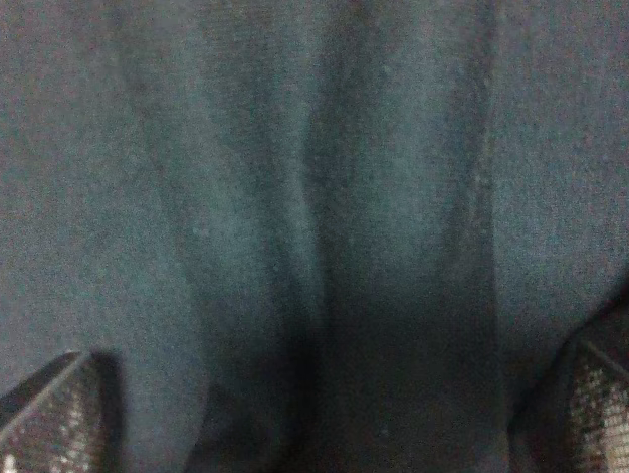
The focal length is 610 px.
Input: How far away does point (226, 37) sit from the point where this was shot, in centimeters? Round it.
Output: 11 centimeters
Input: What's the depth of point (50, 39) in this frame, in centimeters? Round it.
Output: 11 centimeters
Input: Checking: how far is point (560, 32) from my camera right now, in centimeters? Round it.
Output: 12 centimeters
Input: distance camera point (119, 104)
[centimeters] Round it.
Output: 12 centimeters
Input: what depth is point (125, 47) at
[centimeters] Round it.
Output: 11 centimeters
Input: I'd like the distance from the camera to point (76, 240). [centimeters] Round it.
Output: 12 centimeters
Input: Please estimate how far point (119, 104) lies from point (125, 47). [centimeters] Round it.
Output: 1 centimeter
